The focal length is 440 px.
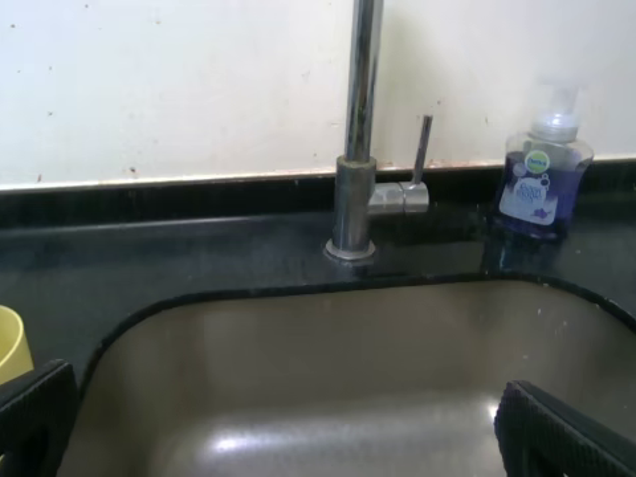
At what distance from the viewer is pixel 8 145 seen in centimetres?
43.0

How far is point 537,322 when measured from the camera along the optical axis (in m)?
0.443

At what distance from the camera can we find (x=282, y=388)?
1.441ft

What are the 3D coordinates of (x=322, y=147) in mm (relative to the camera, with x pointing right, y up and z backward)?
(4, 104, -499)

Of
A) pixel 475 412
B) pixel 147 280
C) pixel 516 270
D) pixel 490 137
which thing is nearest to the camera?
pixel 147 280

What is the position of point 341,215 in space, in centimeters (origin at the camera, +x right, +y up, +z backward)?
(2.2, 2.3, -43.0)

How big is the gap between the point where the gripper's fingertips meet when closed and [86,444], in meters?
0.254

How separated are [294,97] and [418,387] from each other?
0.337 m

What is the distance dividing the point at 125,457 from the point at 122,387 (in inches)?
2.25

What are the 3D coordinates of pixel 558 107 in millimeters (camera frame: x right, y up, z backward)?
(247, 135, -465)

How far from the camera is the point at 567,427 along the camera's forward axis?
0.258 ft

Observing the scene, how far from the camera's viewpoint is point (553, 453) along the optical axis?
8.2cm

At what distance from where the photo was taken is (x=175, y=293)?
1.251 feet

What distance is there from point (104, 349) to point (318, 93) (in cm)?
32.7

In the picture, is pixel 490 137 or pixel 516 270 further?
pixel 490 137

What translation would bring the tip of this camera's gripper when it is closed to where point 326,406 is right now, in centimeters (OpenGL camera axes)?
(1.5, -14.1, -35.9)

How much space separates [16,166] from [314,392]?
0.398 m

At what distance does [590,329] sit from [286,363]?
28.3 cm

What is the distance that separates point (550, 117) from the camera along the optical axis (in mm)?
463

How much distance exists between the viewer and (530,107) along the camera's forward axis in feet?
1.749

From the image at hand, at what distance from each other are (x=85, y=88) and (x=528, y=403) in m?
0.467

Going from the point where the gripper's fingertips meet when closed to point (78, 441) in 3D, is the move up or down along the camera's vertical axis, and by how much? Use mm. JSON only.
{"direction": "down", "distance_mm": 95}

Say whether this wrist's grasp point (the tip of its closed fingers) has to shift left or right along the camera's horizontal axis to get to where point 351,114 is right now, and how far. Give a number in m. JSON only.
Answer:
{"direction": "right", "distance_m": 0.036}

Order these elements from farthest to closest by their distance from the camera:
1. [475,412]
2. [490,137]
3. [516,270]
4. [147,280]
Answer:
[490,137] > [475,412] > [516,270] > [147,280]

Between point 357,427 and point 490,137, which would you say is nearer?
point 357,427

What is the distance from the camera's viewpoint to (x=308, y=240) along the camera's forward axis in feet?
1.549

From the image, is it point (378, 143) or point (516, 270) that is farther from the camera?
point (378, 143)
